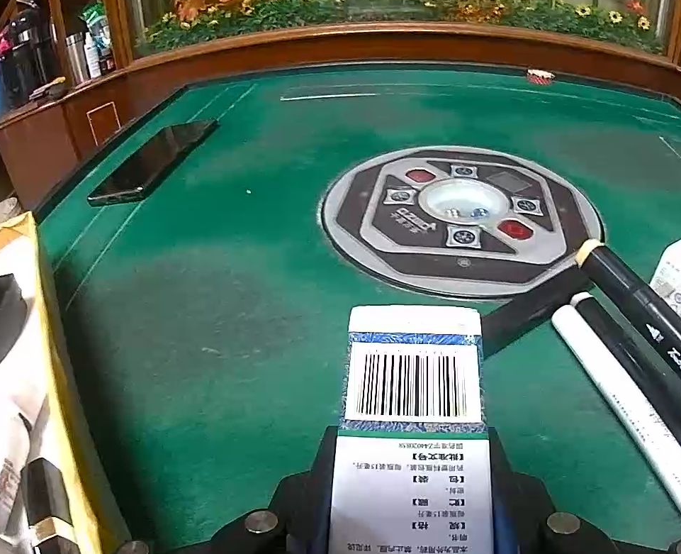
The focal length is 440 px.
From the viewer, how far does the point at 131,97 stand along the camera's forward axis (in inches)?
50.42

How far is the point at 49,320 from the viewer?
17.4 centimetres

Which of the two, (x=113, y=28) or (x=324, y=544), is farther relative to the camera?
(x=113, y=28)

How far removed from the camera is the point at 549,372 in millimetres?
175

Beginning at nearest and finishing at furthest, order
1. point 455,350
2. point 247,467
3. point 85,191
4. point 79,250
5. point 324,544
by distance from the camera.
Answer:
1. point 324,544
2. point 455,350
3. point 247,467
4. point 79,250
5. point 85,191

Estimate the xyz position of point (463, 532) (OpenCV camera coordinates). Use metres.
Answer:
(0.024, 0.052, 0.076)

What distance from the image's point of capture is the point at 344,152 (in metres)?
0.368

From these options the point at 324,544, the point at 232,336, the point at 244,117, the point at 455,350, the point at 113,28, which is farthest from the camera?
the point at 113,28

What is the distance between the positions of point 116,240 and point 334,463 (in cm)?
28.3

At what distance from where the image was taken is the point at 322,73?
1.981 ft

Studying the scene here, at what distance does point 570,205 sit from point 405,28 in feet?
3.392

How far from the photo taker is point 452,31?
3.465 feet

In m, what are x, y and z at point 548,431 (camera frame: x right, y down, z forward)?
(0.083, 0.062, 0.153)

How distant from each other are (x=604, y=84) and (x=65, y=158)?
1.562 m

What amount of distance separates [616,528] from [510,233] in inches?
7.26

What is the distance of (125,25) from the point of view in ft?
3.760

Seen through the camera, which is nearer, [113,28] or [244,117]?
[244,117]

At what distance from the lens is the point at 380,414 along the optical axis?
95 millimetres

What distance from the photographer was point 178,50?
119.7 centimetres

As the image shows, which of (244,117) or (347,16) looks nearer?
(244,117)

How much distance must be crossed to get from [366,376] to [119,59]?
1.559 metres

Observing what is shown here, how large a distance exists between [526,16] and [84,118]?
143.5 cm

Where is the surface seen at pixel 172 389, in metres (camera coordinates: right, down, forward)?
(-0.081, 0.051, 0.192)
